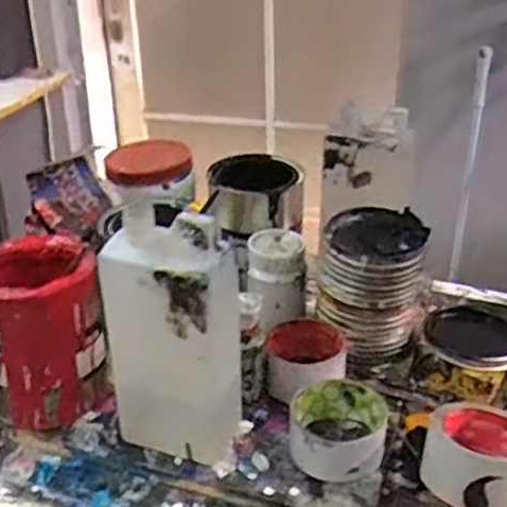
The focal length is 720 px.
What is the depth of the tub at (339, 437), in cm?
63.5
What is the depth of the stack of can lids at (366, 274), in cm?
73.6
